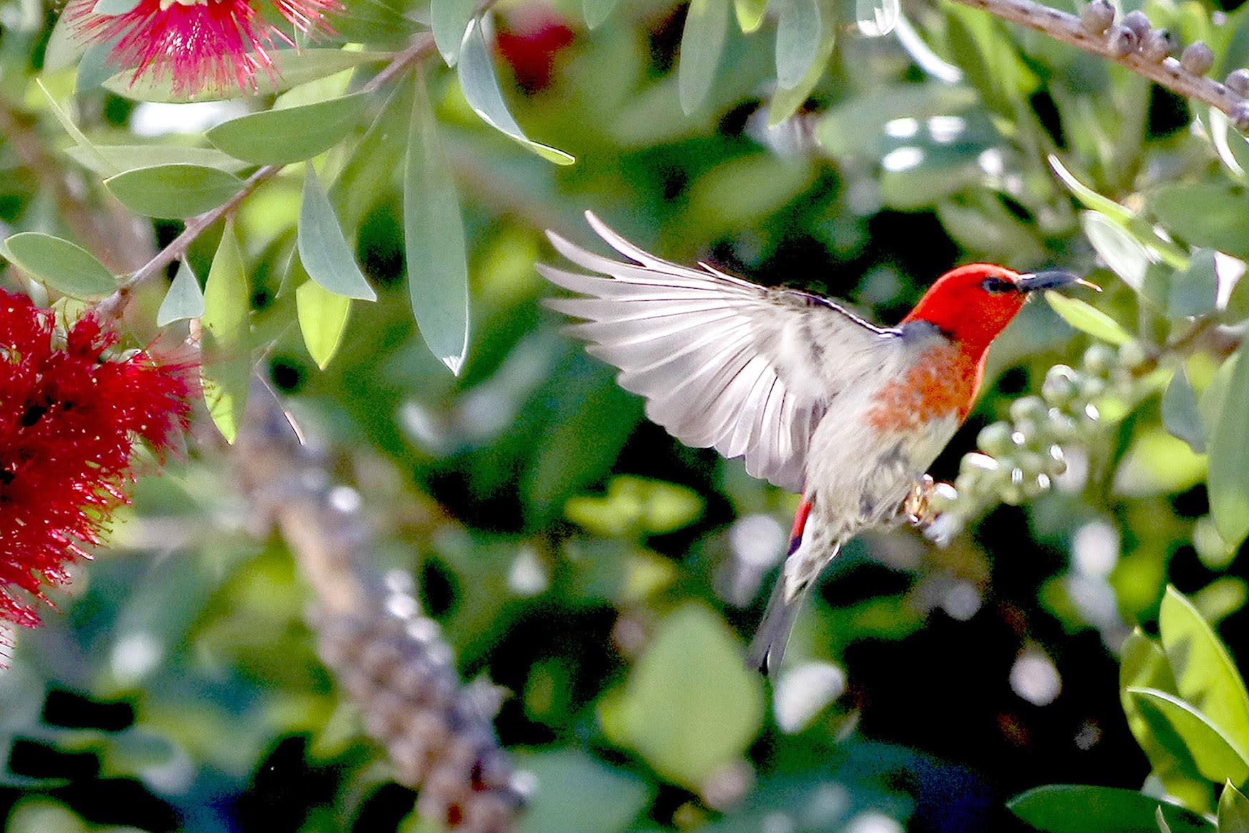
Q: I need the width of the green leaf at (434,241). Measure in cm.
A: ~1.2 cm
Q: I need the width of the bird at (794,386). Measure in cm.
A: ~8.5 cm
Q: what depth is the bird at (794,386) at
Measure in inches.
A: ~19.0 in
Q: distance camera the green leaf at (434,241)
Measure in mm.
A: ~409 mm
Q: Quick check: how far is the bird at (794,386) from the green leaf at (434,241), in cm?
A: ~11.1 cm
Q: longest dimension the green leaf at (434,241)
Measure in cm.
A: ~5.8 cm
